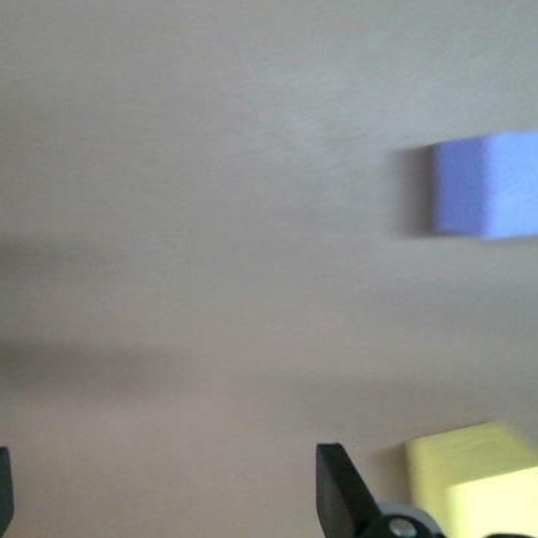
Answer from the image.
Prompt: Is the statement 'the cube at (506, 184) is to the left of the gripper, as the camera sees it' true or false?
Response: False

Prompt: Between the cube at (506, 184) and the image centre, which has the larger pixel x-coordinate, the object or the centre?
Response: The object

